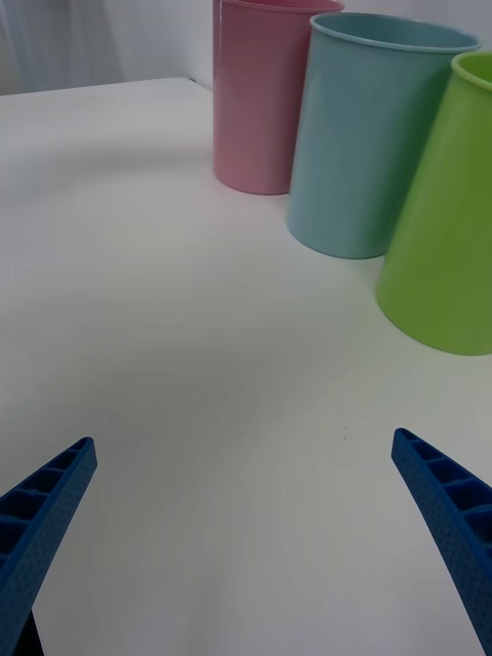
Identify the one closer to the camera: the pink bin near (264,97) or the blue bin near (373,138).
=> The pink bin near (264,97) and the blue bin near (373,138) differ in depth, and the closer of them is the blue bin.
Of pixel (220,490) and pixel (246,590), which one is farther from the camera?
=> Looking at pixel (246,590) and pixel (220,490), the one further back is pixel (220,490).
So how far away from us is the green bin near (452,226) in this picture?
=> The z-distance from the camera to the green bin near (452,226) is 323 millimeters.
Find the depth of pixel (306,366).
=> The distance from the camera to pixel (306,366) is 367 millimeters.
